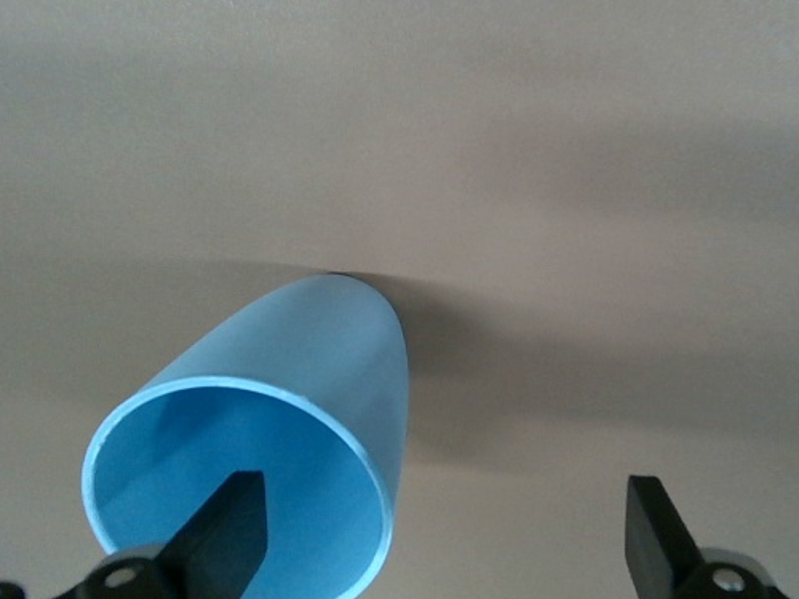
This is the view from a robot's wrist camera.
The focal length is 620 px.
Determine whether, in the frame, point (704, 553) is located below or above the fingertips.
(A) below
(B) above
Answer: A
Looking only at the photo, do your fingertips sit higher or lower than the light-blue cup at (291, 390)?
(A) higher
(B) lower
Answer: B
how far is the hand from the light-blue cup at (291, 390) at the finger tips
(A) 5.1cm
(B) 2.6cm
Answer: A
